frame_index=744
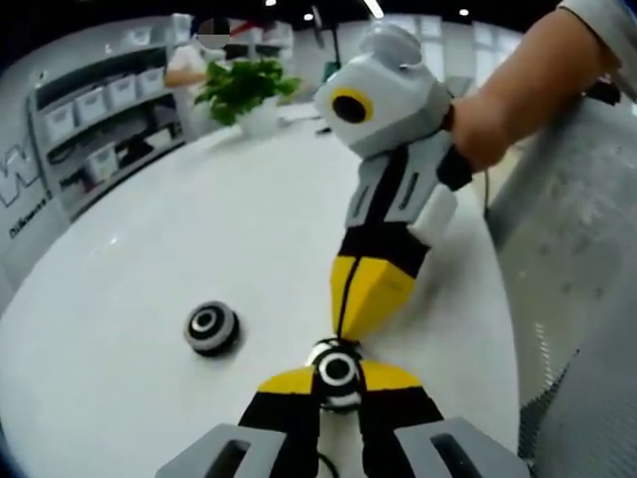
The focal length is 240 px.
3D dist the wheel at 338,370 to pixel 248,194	0.309 meters
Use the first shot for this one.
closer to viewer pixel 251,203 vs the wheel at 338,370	The wheel at 338,370
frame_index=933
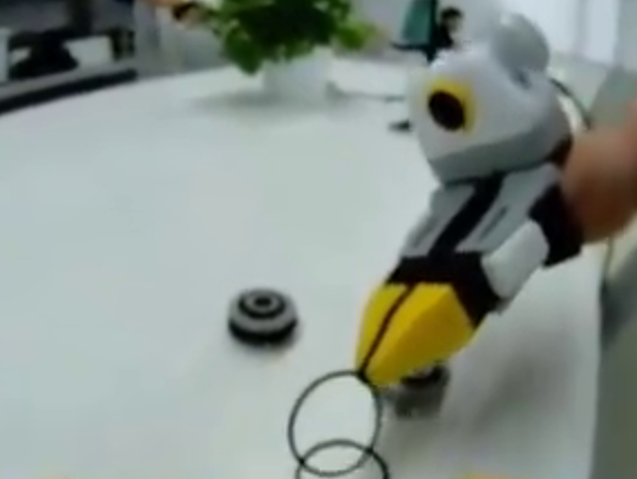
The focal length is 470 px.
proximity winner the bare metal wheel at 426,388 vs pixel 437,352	Pixel 437,352
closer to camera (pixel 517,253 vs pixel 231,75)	Pixel 517,253
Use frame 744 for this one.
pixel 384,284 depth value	0.119 meters
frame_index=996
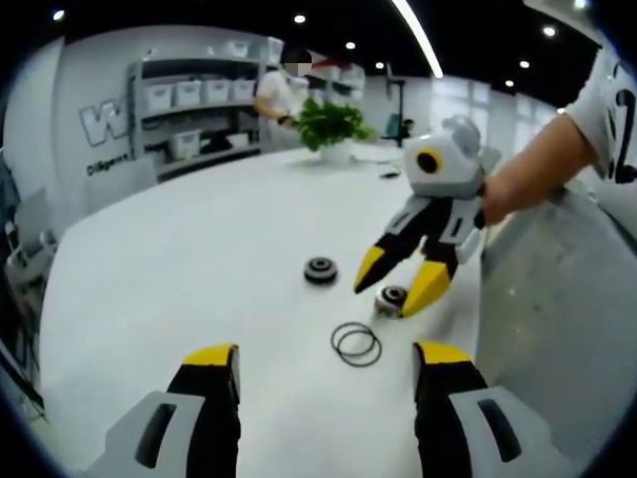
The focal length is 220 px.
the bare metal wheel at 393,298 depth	0.230 meters
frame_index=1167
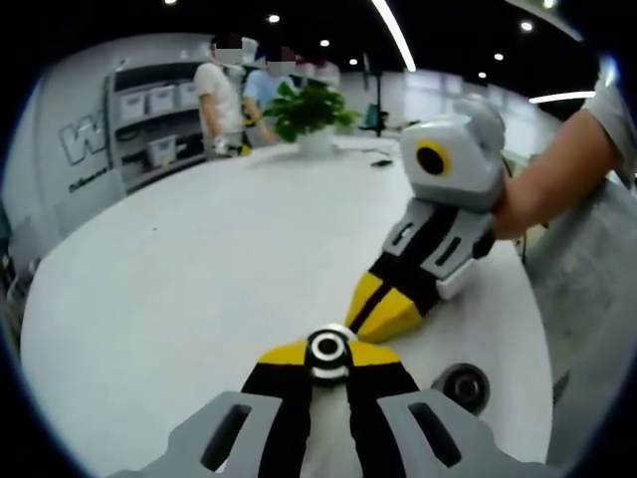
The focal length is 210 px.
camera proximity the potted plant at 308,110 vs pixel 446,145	Pixel 446,145
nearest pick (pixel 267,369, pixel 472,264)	Pixel 267,369
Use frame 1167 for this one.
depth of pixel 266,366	0.077 meters
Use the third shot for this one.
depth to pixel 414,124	4.402 meters
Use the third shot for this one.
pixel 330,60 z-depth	3.458 meters
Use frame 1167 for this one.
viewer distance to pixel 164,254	0.239 meters
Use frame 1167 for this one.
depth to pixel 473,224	0.121 meters
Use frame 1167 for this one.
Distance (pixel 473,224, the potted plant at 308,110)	0.709 meters
